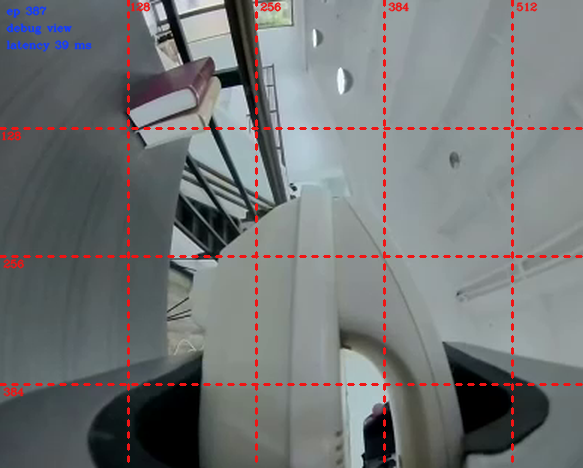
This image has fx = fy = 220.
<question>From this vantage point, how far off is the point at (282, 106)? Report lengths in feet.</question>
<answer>Looks like 18.6 feet.</answer>
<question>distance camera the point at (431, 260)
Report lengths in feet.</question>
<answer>Somewhere near 11.1 feet.</answer>
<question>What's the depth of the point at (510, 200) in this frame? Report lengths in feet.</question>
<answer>Looks like 6.5 feet.</answer>
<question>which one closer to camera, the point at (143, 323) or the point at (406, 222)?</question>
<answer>Going with the point at (143, 323).</answer>
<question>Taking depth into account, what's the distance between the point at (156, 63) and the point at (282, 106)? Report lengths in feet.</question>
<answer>Looks like 19.8 feet.</answer>
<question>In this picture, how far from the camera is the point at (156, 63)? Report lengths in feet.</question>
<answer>Looks like 1.6 feet.</answer>
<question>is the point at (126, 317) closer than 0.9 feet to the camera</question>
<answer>No</answer>
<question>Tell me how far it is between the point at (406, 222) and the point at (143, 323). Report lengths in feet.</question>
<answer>Estimated: 13.7 feet.</answer>
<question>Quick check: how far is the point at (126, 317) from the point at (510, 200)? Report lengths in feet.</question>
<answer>It's about 11.5 feet.</answer>
